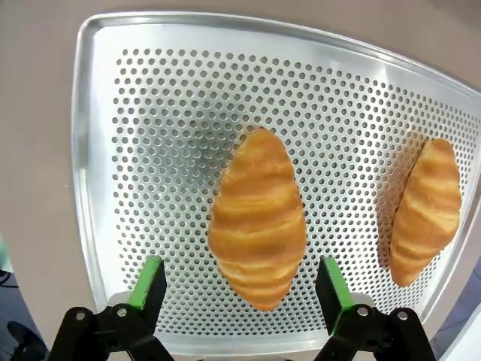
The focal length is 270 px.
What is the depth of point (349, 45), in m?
0.171
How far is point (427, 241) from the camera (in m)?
0.189
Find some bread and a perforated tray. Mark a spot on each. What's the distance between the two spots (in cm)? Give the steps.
Bread: at (258, 241), depth ≈ 16.7 cm
Perforated tray: at (173, 86), depth ≈ 17.4 cm
Offset across the image ≈ 11.7 cm
Depth offset = 17.4 - 16.7 = 0.7 cm
Distance = √(offset across the image² + depth offset²) = √(11.7² + 0.7²) = 11.7 cm
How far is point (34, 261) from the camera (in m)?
0.207
